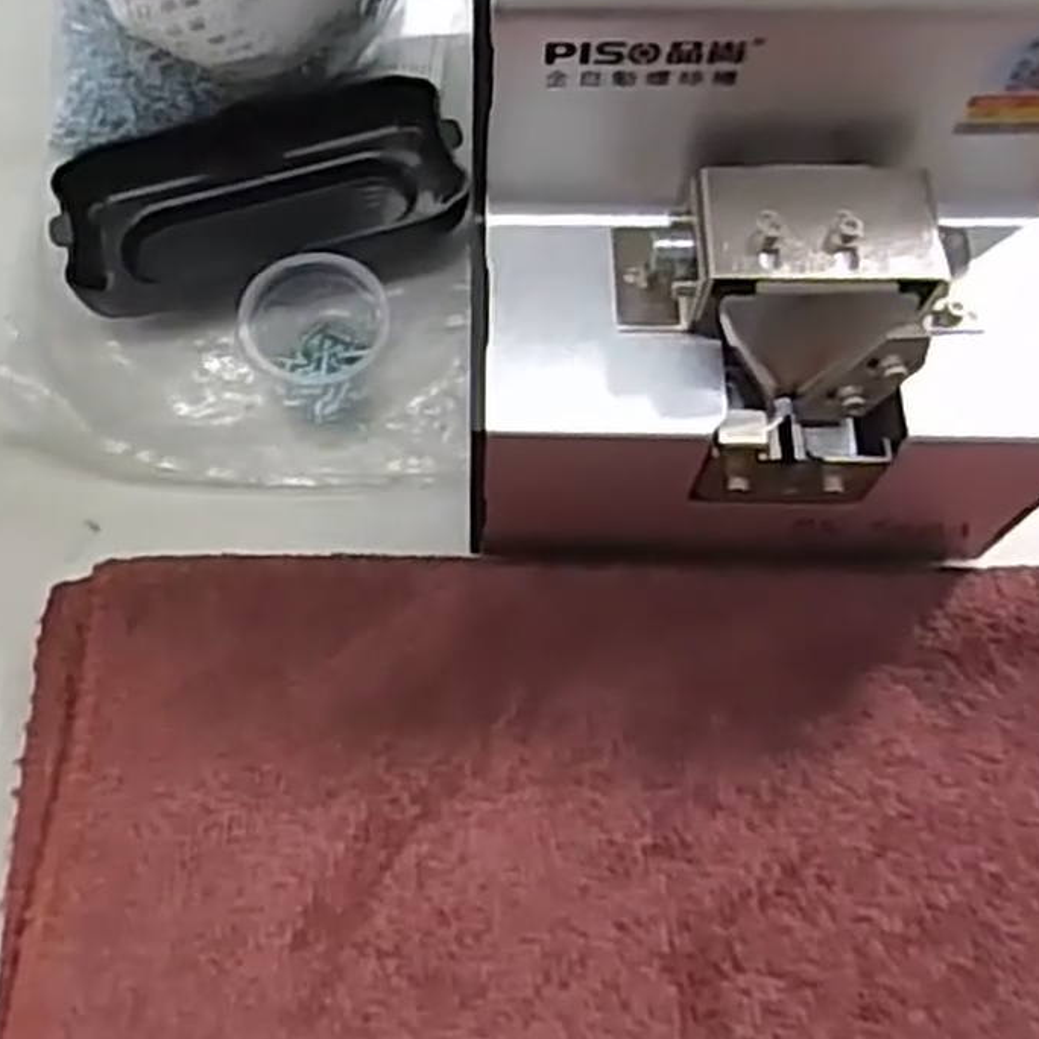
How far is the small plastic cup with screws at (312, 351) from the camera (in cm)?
31.8
